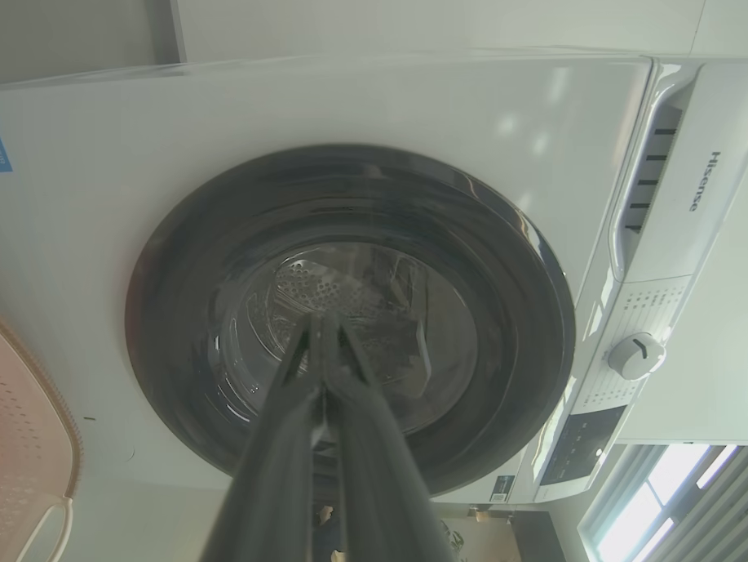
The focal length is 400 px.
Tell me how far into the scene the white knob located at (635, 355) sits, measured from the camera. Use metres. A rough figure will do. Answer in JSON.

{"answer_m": 0.46}

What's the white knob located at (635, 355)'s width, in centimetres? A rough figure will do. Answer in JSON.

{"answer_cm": 6}

